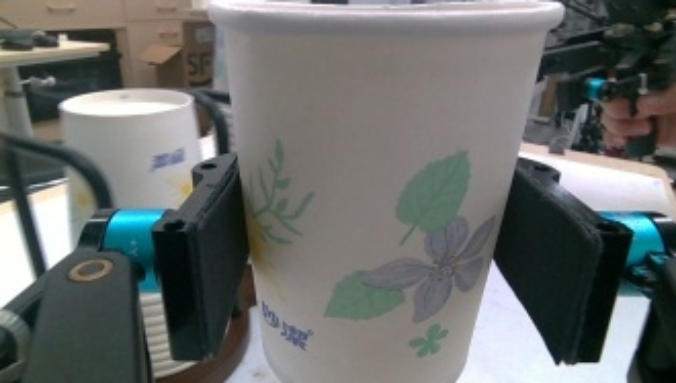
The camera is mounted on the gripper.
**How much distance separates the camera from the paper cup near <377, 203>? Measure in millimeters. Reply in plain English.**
Looks like 69 mm.

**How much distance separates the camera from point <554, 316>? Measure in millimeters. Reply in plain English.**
Looks like 74 mm.

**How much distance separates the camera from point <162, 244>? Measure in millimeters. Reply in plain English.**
Looks like 67 mm.

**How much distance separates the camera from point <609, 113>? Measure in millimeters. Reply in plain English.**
Looks like 377 mm.

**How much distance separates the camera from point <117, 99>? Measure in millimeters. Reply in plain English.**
Looks like 196 mm.

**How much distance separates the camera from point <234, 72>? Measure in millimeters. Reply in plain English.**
Looks like 72 mm.

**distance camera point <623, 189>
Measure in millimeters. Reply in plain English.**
484 mm, roughly.

